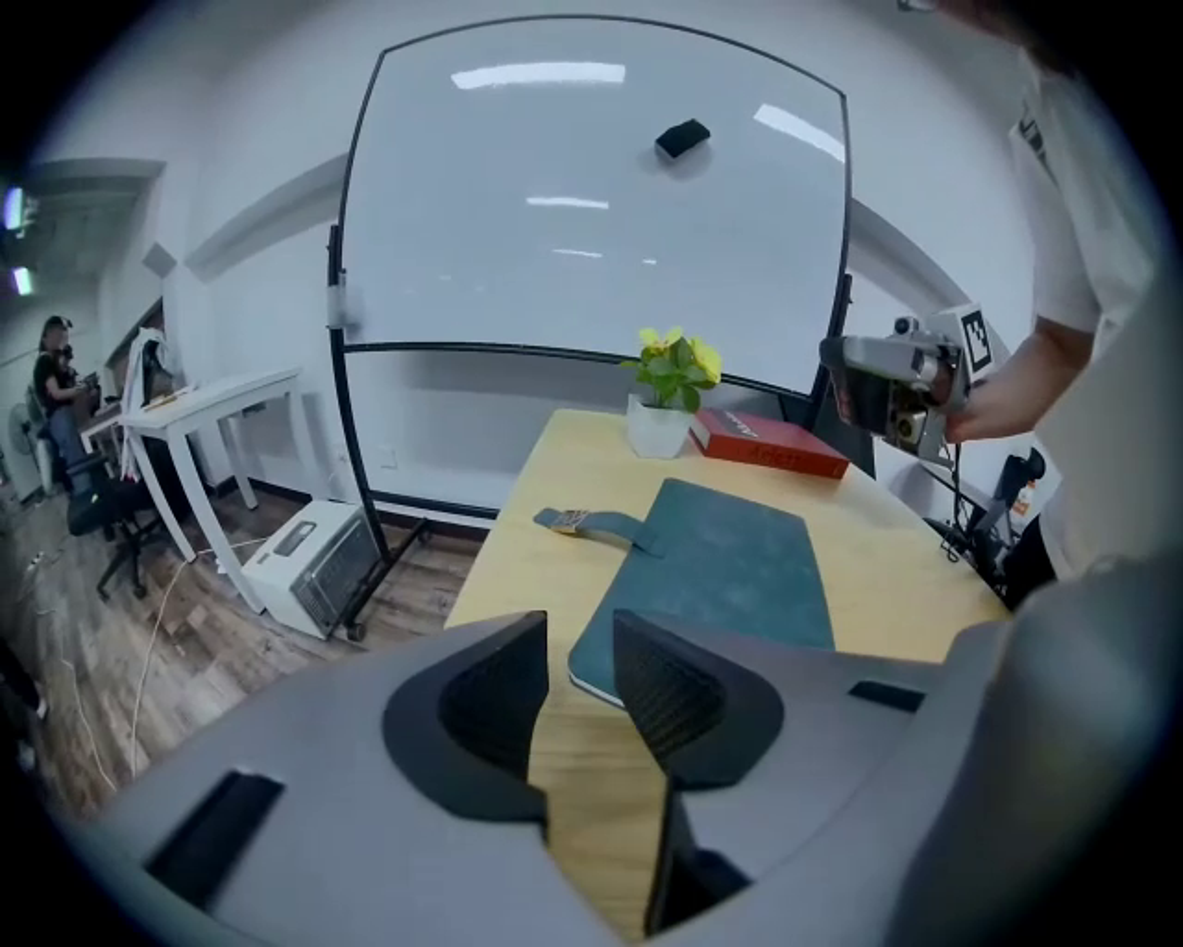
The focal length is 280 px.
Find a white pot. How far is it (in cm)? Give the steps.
Location: (658, 431)
Opposite edges: (644, 455), (660, 409)
Size in pixels = sqrt((660 - 644)^2 + (455 - 409)^2) = 49 px
True size ≈ 6.2 cm
Distance from the camera = focal length * true size / size in pixels = 280 * 6.2 / 49 = 35.4 cm
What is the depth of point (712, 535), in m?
0.213
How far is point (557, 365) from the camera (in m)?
0.867
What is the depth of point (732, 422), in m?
0.428
